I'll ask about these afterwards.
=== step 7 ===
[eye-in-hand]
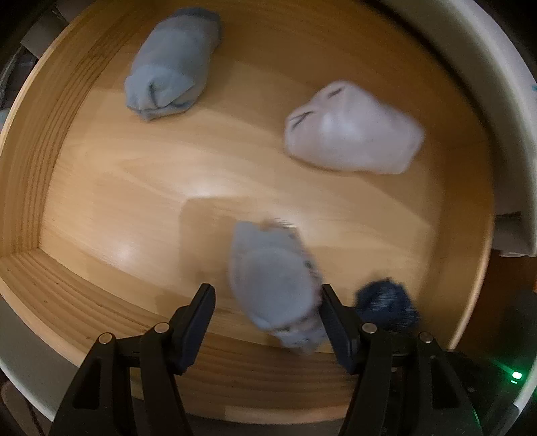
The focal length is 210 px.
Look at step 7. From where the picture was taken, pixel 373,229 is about 162 mm away.
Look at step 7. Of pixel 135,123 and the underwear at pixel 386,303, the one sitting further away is the underwear at pixel 386,303.
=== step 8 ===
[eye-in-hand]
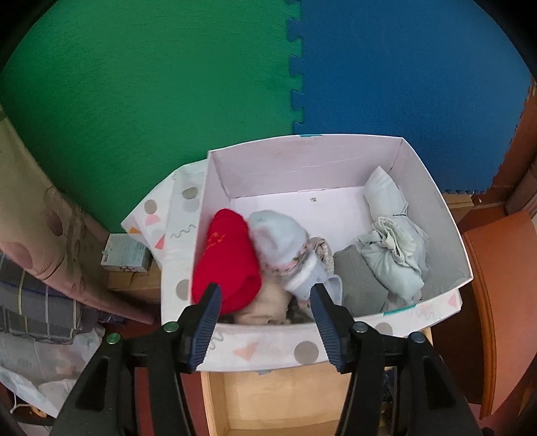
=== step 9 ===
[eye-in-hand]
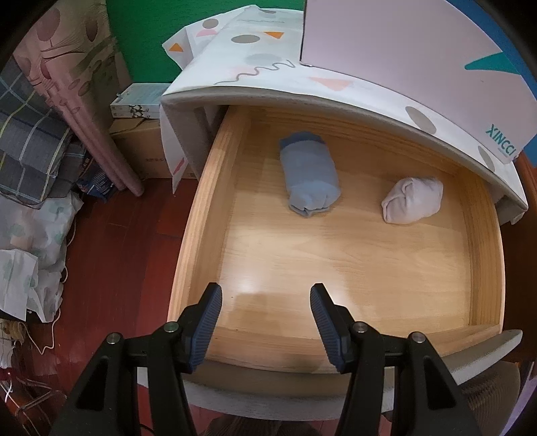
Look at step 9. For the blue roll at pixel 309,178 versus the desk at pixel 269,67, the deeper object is the blue roll.
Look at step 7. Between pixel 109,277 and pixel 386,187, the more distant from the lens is pixel 386,187.
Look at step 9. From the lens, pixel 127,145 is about 442 mm away.
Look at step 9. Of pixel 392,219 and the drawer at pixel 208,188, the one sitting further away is pixel 392,219.
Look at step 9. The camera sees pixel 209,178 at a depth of 167 mm.
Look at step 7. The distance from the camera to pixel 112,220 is 121 mm.
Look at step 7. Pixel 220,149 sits 132 mm from the camera.
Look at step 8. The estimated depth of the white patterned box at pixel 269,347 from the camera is 233 mm.
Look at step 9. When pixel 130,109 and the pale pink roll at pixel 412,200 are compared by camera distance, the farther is pixel 130,109.
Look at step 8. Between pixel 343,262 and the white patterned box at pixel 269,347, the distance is 144 mm.
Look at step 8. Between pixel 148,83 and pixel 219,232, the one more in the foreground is pixel 219,232.
